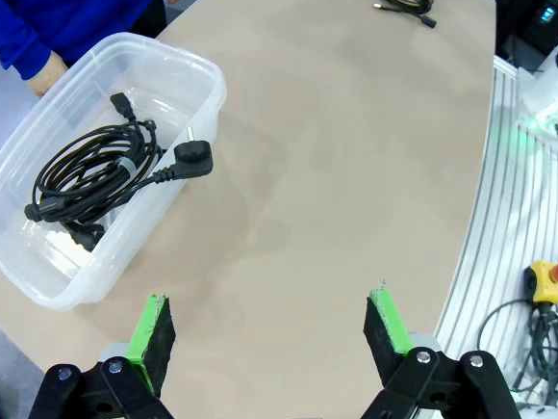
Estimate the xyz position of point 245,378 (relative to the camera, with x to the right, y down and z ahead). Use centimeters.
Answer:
(-3.7, 19.4, 37.0)

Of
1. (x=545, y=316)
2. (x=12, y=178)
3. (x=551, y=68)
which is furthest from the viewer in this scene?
(x=551, y=68)

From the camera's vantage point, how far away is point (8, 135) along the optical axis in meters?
1.448

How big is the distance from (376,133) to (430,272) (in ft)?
0.705

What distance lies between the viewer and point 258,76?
0.524 m

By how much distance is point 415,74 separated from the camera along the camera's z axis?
551 millimetres

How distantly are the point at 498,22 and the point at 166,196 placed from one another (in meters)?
2.016

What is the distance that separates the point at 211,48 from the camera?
0.543 metres

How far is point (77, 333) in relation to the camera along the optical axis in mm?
370

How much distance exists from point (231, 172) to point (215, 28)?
298 mm

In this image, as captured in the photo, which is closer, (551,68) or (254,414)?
(254,414)

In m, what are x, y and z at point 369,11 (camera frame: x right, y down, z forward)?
(0.185, -0.398, 0.609)

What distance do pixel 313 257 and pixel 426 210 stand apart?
17.7cm

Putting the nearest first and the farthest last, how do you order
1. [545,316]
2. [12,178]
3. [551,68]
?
[12,178] < [545,316] < [551,68]

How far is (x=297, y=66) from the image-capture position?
21.11 inches

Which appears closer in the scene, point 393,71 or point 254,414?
point 254,414

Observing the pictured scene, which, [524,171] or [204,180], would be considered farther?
[524,171]

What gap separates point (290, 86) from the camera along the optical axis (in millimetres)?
520

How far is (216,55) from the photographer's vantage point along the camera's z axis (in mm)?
538

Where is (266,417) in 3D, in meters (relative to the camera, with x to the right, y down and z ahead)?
(-0.012, 0.240, 0.354)

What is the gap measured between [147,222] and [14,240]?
0.198 metres

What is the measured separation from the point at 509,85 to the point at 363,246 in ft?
2.432

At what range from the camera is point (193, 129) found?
0.355 metres
